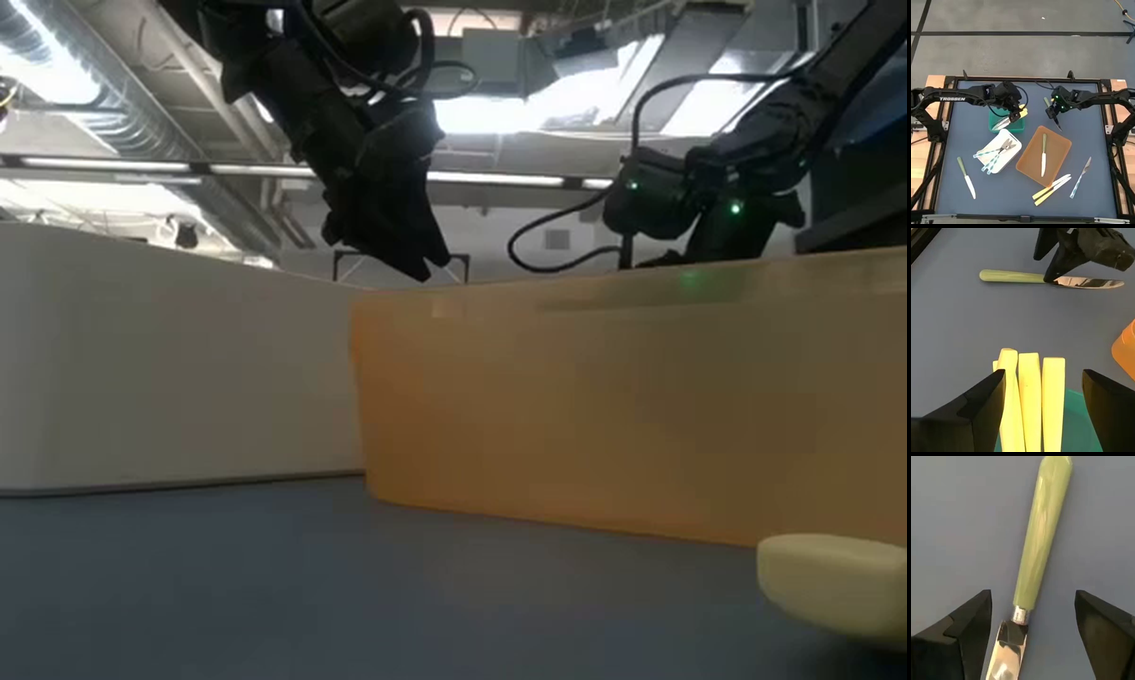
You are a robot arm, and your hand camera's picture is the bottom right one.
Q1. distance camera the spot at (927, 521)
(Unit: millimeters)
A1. 142 millimeters.

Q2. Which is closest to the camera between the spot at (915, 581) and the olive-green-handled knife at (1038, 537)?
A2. The olive-green-handled knife at (1038, 537).

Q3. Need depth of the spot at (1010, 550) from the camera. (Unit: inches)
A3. 5.2 inches.

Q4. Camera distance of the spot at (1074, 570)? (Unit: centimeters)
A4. 12.5 centimeters.

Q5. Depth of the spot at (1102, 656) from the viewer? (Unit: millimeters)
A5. 82 millimeters.

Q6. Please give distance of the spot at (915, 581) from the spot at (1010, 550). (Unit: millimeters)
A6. 72 millimeters.

